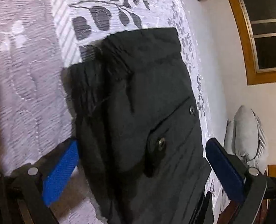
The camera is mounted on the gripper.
> What's the z-distance of the spot at (237, 3) from the camera?
1.18 m.
> Estimate depth: the spot at (236, 183).
0.06 m.
> Compute the norm of the vector from the spot at (247, 83) to the spot at (237, 3).
1.08 m.
> Does the spot at (218, 51) sit beyond the 0.9 m mark from the camera? Yes or no?
Yes.
> Need the closer of the spot at (247, 83) and the spot at (21, 147) to the camera.
The spot at (21, 147).
